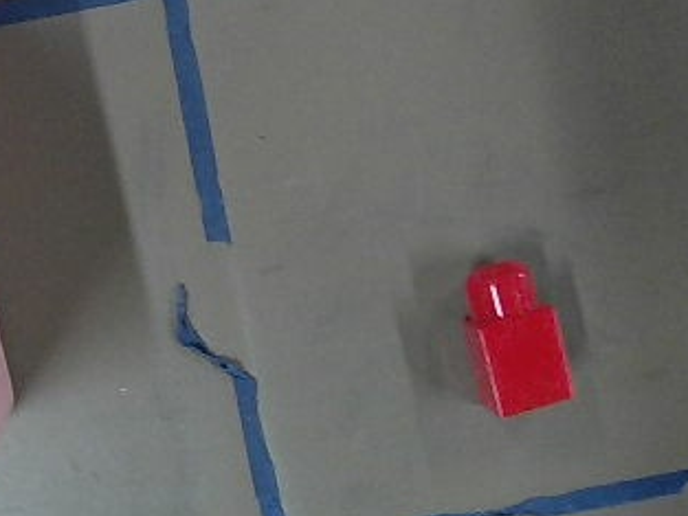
width of the red block seen at (511,330) in scene: 35 mm
the red block seen at (511,330) max extent: 58 mm
